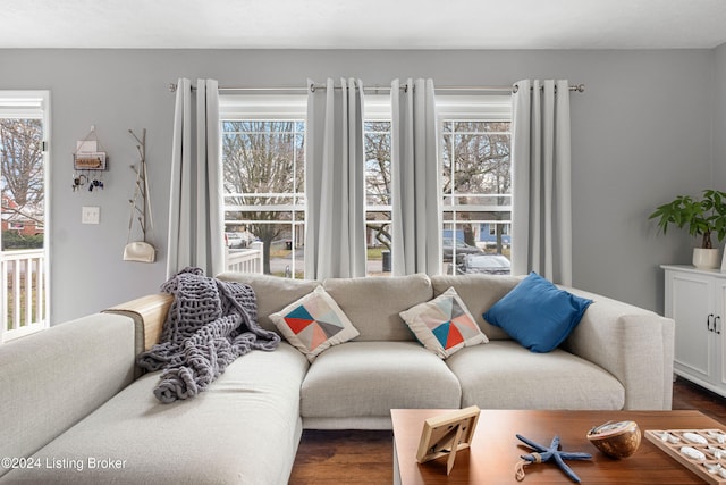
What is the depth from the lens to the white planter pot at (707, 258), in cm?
256.1
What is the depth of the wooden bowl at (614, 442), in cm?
109.0
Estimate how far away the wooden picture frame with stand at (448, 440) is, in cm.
105.9
